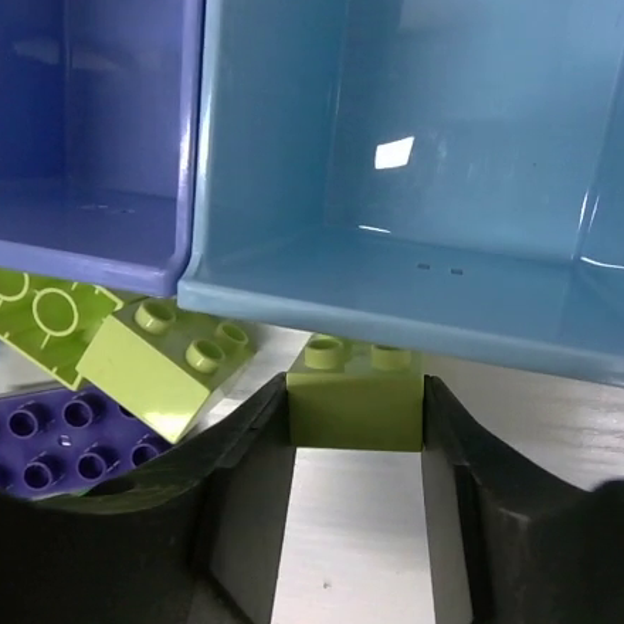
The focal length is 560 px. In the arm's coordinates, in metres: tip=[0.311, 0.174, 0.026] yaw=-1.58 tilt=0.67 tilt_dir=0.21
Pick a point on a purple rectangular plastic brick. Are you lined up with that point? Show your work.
Purple rectangular plastic brick: pixel (57, 441)
Where the gripper would land if it went straight down: (358, 389)
Gap right in the picture ≈ -0.089 m
Gap up in the picture ≈ -0.019 m
Picture right, in the arm's axes = (cos(yaw), sin(yaw)) = (cos(-1.58), sin(-1.58)) = (-0.009, -1.000)
Picture up, in the arm's axes = (-sin(yaw), cos(yaw)) = (1.000, -0.009)
Move = gap right × picture right + gap up × picture up = -0.089 × (-0.009, -1.000) + (-0.019) × (1.000, -0.009) = (-0.018, 0.089) m
Target = tip + move = (0.311, 0.174) + (-0.018, 0.089) = (0.293, 0.263) m
Length of the move = √((-0.018)² + 0.089²) = 0.091 m
Lined up (within 0.02 m)? 0.091 ≥ 0.02, so no
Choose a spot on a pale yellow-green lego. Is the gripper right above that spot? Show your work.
Pale yellow-green lego: pixel (47, 318)
Where the gripper would land if it went straight down: (358, 389)
Gap right in the picture ≈ -0.083 m
Gap up in the picture ≈ 0.019 m
Picture right, in the arm's axes = (cos(yaw), sin(yaw)) = (cos(-1.58), sin(-1.58)) = (-0.009, -1.000)
Picture up, in the arm's axes = (-sin(yaw), cos(yaw)) = (1.000, -0.009)
Move = gap right × picture right + gap up × picture up = -0.083 × (-0.009, -1.000) + 0.019 × (1.000, -0.009) = (0.020, 0.083) m
Target = tip + move = (0.311, 0.174) + (0.020, 0.083) = (0.331, 0.257) m
Length of the move = √(0.020² + 0.083²) = 0.085 m
Lined up (within 0.02 m)? 0.085 ≥ 0.02, so no
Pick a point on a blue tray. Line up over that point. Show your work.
Blue tray: pixel (488, 172)
Where the gripper would land if it went straight down: (358, 389)
Gap right in the picture ≈ 0.032 m
Gap up in the picture ≈ 0.056 m
Picture right, in the arm's axes = (cos(yaw), sin(yaw)) = (cos(-1.58), sin(-1.58)) = (-0.009, -1.000)
Picture up, in the arm's axes = (-sin(yaw), cos(yaw)) = (1.000, -0.009)
Move = gap right × picture right + gap up × picture up = 0.032 × (-0.009, -1.000) + 0.056 × (1.000, -0.009) = (0.056, -0.033) m
Target = tip + move = (0.311, 0.174) + (0.056, -0.033) = (0.367, 0.141) m
Length of the move = √(0.056² + (-0.033)²) = 0.065 m
Lined up to begin with (within 0.02 m)? 0.065 ≥ 0.02, so no
